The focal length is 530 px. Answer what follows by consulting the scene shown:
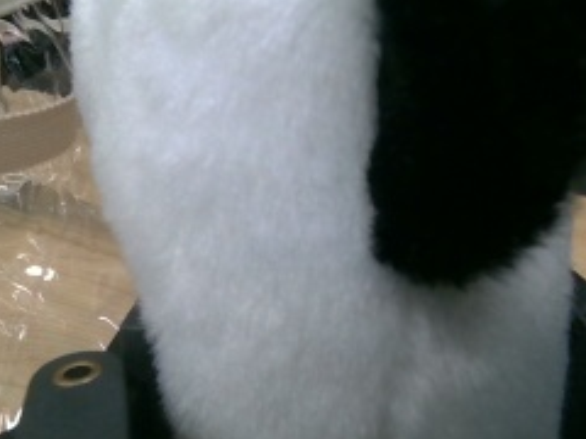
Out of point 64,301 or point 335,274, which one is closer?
point 335,274

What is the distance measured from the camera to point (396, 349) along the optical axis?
61 mm

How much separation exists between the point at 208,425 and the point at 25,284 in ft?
1.184

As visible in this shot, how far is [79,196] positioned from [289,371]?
1.493 feet

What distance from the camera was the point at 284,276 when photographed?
60 millimetres

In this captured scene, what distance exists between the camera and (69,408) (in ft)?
0.211

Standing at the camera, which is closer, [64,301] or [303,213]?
[303,213]

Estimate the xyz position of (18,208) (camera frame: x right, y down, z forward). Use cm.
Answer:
(-23.6, -0.9, 46.3)

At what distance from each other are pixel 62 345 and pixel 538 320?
1.054ft

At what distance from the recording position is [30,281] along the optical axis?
0.383 metres

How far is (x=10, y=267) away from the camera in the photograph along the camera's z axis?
1.302ft

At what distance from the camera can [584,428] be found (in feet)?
0.249

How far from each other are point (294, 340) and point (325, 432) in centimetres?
1.3

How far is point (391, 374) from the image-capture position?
61 millimetres

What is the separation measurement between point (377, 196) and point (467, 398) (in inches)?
1.06

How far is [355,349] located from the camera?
61 millimetres

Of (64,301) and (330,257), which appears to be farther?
(64,301)

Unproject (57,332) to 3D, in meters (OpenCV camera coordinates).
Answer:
(-0.148, 0.072, 0.336)

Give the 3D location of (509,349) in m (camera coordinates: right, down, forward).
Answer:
(0.025, 0.015, 0.061)

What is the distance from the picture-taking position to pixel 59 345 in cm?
32.6

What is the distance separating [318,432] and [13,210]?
46.7cm
